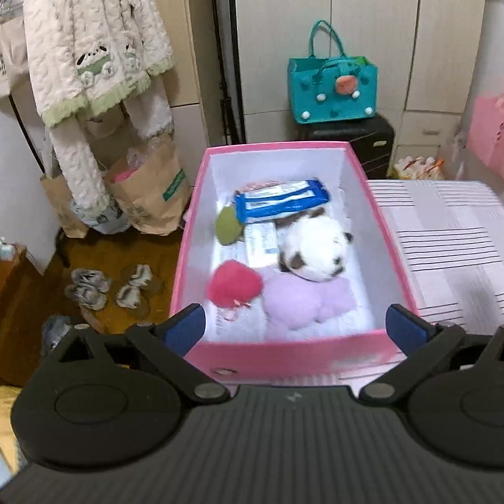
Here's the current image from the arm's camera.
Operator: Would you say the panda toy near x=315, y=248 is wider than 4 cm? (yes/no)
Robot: Yes
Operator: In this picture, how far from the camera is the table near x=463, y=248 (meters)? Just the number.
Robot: 0.410
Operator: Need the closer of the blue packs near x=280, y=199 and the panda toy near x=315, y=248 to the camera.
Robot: panda toy
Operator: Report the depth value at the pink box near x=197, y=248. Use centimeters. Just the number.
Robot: 31.0
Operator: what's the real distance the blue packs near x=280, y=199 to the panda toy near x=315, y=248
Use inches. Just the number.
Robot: 4.6
